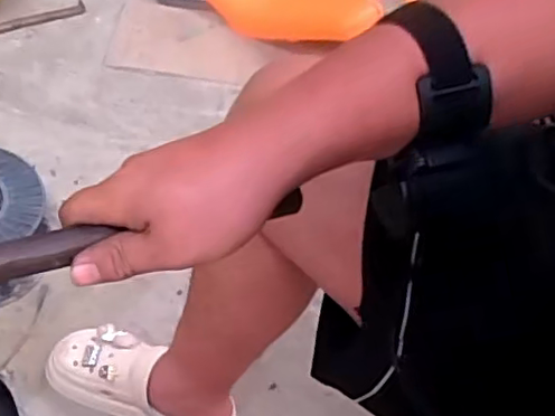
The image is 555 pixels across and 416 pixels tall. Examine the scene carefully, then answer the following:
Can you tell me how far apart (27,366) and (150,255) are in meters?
0.697

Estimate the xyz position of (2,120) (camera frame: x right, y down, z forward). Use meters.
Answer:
(-0.552, -0.181, 1.292)

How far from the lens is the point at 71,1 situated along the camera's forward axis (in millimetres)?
1704

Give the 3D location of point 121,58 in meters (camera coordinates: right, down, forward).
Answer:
(-0.355, -0.337, 1.513)

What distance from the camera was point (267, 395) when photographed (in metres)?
0.965

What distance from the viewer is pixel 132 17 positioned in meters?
1.645

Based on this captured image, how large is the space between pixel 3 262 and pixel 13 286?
71.4cm

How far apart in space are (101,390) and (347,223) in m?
0.505

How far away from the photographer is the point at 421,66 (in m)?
0.359

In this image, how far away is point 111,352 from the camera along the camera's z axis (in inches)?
34.41

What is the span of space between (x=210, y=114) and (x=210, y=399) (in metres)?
0.739

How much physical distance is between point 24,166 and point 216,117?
18.51 inches

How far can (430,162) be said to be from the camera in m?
0.383

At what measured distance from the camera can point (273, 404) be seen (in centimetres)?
95.4

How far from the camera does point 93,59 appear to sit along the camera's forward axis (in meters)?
1.583

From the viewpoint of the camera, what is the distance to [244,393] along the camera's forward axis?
38.05 inches

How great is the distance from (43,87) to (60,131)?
0.541ft

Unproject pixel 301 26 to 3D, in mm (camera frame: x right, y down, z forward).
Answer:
(45, -430, 1701)
